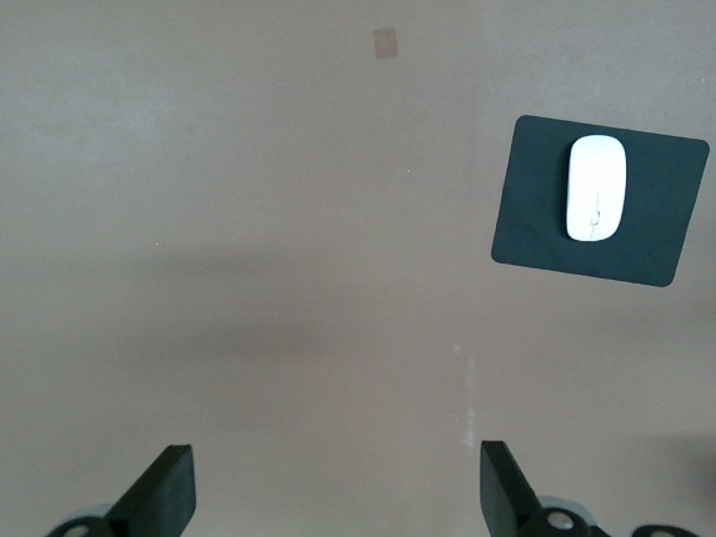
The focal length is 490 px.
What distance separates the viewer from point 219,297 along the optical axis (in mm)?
585

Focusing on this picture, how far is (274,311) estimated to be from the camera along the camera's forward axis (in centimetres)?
58.3

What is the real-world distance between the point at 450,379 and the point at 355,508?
0.220 m

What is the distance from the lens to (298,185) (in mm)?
549

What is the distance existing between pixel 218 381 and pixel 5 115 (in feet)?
1.291

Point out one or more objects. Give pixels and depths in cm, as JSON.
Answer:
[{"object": "mouse", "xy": [595, 185], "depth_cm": 49.7}]

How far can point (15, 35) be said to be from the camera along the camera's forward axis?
1.771 ft

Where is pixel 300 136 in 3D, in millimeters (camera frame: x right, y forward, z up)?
(-63, 537, 146)

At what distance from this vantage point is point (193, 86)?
53.6 cm

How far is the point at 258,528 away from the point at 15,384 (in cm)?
36.9

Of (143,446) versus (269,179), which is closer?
(269,179)

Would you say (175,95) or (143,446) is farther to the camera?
(143,446)

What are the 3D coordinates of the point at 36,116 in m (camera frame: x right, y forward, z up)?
(-0.367, 0.557, 0.173)

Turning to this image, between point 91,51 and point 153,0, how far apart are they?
0.294ft

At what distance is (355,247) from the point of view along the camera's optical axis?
0.559 m

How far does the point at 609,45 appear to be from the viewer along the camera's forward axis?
1.615 feet

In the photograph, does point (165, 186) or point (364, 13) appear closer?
point (364, 13)

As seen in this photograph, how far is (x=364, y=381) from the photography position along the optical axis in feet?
1.943
